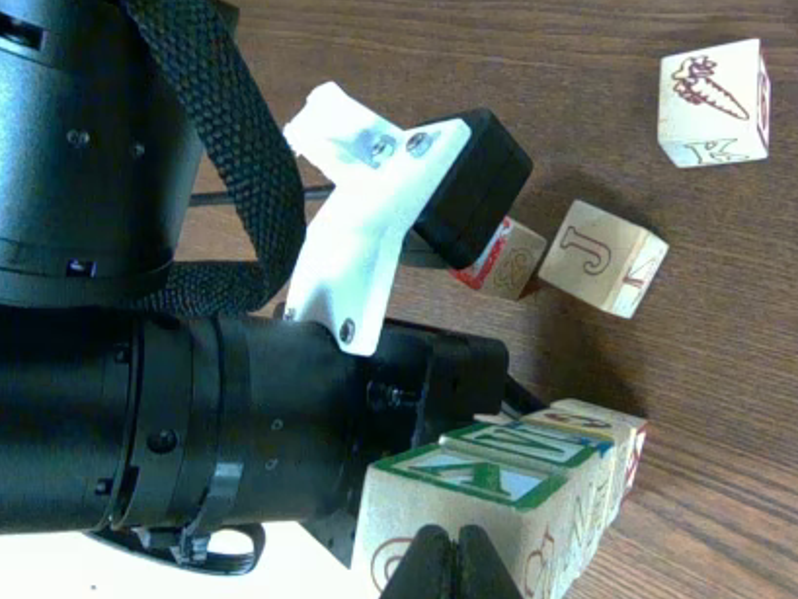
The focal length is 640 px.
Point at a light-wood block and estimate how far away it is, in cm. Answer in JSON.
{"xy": [605, 256], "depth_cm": 21.5}
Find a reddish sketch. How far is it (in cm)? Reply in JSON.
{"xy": [701, 92], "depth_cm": 20.3}
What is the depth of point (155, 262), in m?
0.122
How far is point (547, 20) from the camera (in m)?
0.272
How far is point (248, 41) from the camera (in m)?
0.383
